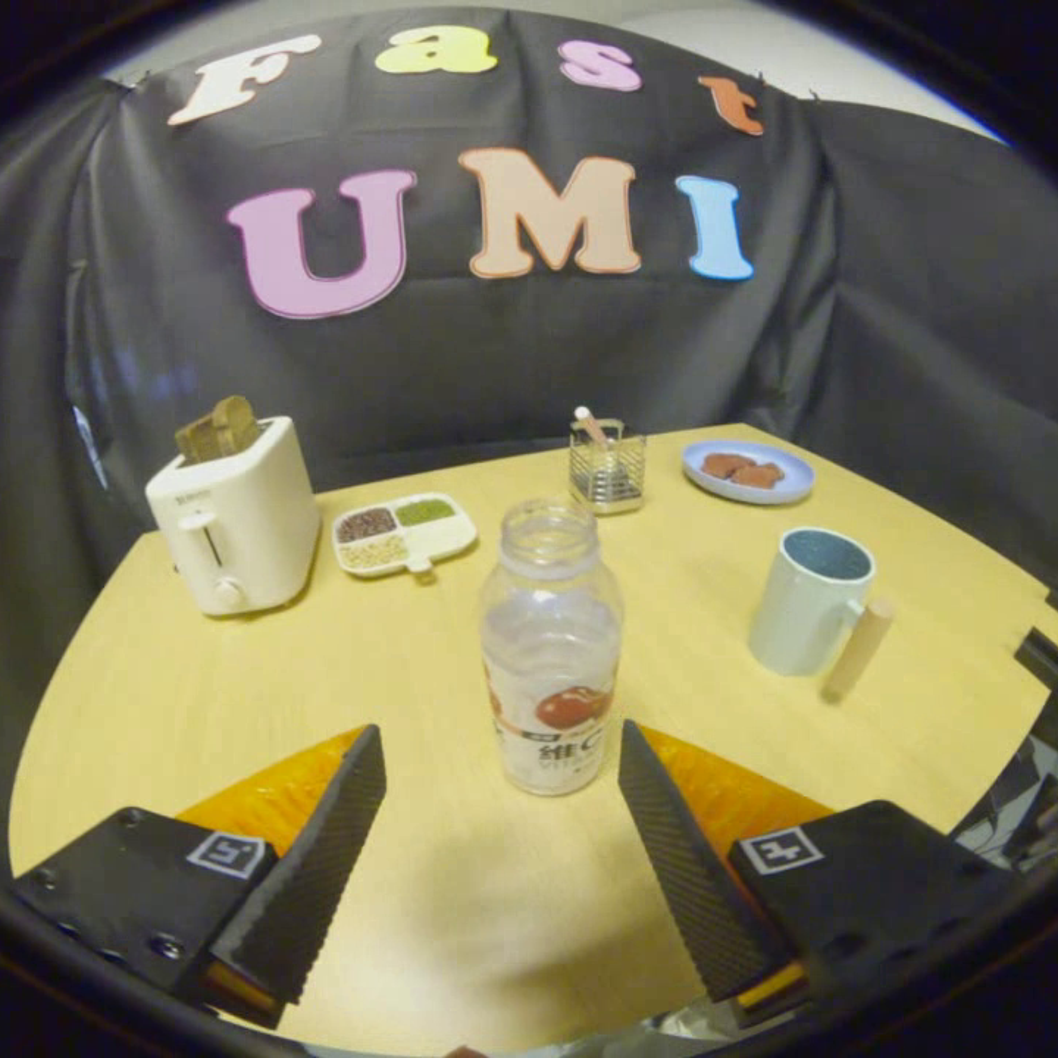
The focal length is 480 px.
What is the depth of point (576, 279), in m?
0.731
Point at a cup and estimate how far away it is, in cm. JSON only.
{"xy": [814, 622], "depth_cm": 29.5}
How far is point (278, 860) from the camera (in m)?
0.067
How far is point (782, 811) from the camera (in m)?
0.082
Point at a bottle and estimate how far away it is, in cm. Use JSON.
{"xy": [553, 597], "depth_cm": 18.3}
